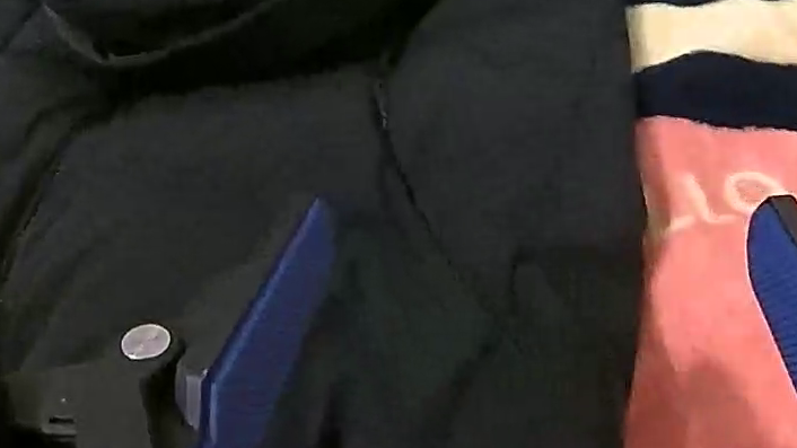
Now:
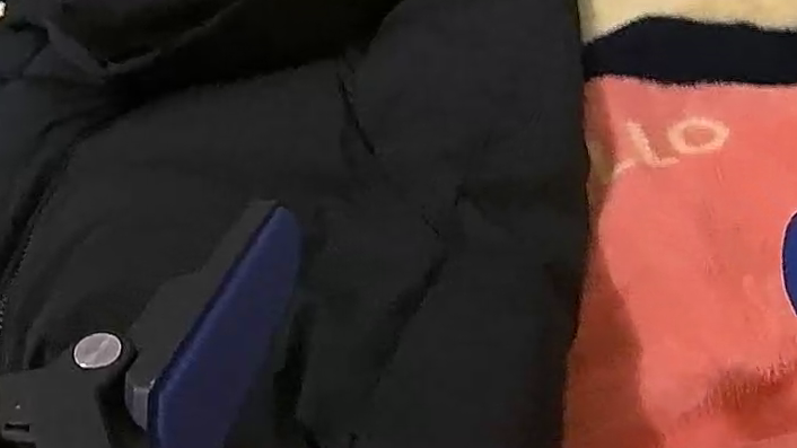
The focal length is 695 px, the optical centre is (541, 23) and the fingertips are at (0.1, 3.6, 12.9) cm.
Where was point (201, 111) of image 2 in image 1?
[215, 122]
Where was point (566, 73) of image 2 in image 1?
[617, 109]
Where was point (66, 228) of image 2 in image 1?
[56, 247]
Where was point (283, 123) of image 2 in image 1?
[311, 148]
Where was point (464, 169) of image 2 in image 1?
[509, 208]
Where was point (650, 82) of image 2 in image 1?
[703, 126]
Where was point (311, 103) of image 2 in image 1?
[336, 118]
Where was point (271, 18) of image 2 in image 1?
[296, 19]
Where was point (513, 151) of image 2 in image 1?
[561, 193]
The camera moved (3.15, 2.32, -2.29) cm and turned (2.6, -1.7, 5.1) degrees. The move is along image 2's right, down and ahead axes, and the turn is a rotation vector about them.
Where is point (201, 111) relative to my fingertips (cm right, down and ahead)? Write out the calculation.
Match in image 1: (215, 122)
Lens distortion: large, but it has little effect on this depth
With the camera's turn undone = (215, 122) rotated by (-2.6, 1.7, -5.1) degrees = (249, 180)
Shift in y = 180 - 111 = 69 px
Pixels from centre = 180 - 23 = 157 px
Depth = (focal length · move down - pixels from centre · move ahead) / shift = (695 · 2.32 - 157 · (-2.29)) / 69 = (1612.4 - (-359.53)) / 69 = 1971.93 / 69 = 28.6 cm
Right of the camera ≈ -15.4 cm
Down from the camera ≈ 4.0 cm
From the fingertips = (right, down, depth) - fingertips = (-15.4, 4.0, 28.6) - (0.1, 3.6, 12.9) = (-15.5, 0.4, 15.7) cm
Would closing now pinch that exact spot? no
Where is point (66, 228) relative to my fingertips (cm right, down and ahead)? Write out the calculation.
Match in image 1: (56, 247)
Lens distortion: too large to triangulate
Depth by eye ≈ 21.0 cm
Right of the camera ≈ -18.0 cm
Down from the camera ≈ 7.8 cm
From the fingertips = (right, down, depth) - fingertips = (-18.0, 7.8, 21.0) - (0.1, 3.6, 12.9) = (-18.1, 4.2, 8.1) cm
Would closing now pinch that exact spot? no
